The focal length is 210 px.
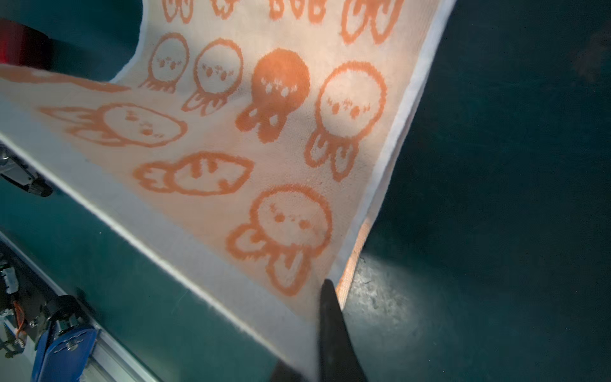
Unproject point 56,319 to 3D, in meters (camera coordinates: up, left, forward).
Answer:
(-0.147, 0.274, 0.235)

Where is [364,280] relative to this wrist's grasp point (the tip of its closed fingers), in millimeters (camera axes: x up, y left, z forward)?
(-15, -40, 49)

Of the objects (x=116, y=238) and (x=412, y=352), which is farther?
(x=116, y=238)

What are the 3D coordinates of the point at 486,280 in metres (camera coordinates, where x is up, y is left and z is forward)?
(-0.055, -0.101, 0.120)

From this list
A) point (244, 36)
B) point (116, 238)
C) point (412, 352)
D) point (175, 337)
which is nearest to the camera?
point (412, 352)

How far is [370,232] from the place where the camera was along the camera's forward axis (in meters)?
0.141

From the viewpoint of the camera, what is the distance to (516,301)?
116 mm

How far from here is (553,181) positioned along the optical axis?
0.359 feet

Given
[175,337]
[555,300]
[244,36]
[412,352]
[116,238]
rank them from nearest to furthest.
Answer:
[555,300] → [412,352] → [244,36] → [175,337] → [116,238]

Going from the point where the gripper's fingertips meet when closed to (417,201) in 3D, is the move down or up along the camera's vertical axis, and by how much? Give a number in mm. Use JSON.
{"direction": "up", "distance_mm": 36}

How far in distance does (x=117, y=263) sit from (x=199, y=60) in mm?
223

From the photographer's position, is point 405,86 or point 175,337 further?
point 175,337

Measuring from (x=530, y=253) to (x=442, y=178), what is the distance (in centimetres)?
5.5

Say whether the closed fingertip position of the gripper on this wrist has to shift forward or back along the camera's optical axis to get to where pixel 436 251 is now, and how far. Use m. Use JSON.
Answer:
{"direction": "forward", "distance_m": 0.034}

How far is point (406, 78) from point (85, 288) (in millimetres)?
393

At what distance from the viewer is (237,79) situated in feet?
0.527

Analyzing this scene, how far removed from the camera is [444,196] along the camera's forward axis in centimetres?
12.6

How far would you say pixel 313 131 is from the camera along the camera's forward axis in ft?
0.465

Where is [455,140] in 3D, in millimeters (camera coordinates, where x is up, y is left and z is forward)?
(19, -86, 124)

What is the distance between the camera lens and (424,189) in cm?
13.0

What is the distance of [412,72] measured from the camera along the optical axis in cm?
12.6

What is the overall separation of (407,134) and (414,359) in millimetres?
132

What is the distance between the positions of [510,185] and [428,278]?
0.217ft

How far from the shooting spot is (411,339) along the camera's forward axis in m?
0.134

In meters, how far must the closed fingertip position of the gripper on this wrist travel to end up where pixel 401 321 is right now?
0.083

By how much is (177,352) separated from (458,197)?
271 mm
